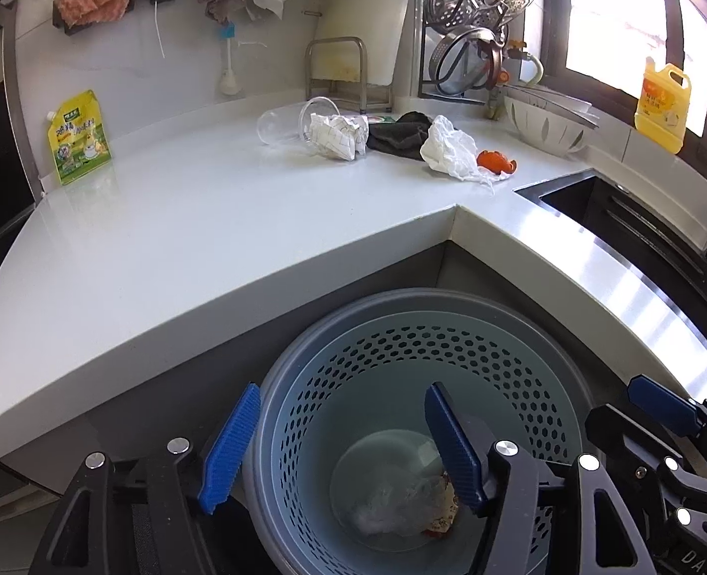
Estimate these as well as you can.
[request] Which is the far one, the orange scrap located at <494, 161> or the blue perforated trash basket located at <517, 368>?
[reply] orange scrap
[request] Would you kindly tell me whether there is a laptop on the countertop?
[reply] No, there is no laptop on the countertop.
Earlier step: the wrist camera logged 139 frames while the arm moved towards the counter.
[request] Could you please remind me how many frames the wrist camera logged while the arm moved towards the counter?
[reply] The wrist camera logged 139 frames during that move.
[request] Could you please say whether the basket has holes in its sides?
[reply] Yes, it does.
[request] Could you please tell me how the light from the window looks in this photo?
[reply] The light from the window is very bright and looks washed out.
